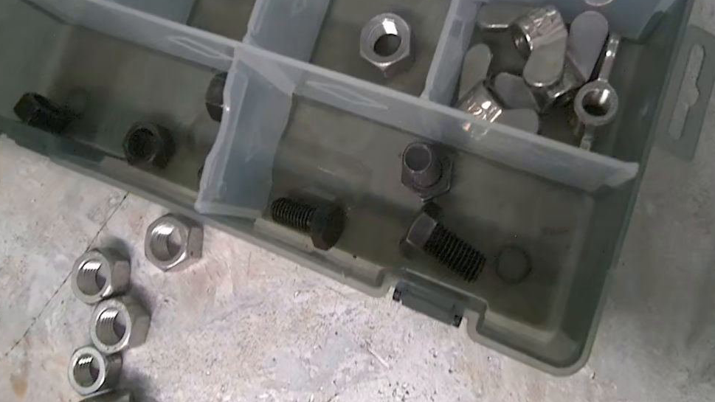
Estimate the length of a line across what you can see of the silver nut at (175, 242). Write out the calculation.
Actual span ≈ 2.8 cm
Edge pixels: (144, 241), (202, 244)
Span in the image = √((202 − 144)² + (244 − 241)²) = 58 px
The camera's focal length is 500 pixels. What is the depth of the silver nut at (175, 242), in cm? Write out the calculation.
Distance from the camera = focal length × actual span ÷ span in the image = 500 × 2.8 ÷ 58 = 24.1 cm
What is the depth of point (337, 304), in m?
0.23
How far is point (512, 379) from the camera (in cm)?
20.9
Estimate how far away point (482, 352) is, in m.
0.21
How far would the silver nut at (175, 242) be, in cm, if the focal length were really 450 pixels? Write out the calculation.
Distance from the camera = focal length × actual span ÷ span in the image = 450 × 2.8 ÷ 58 = 21.7 cm
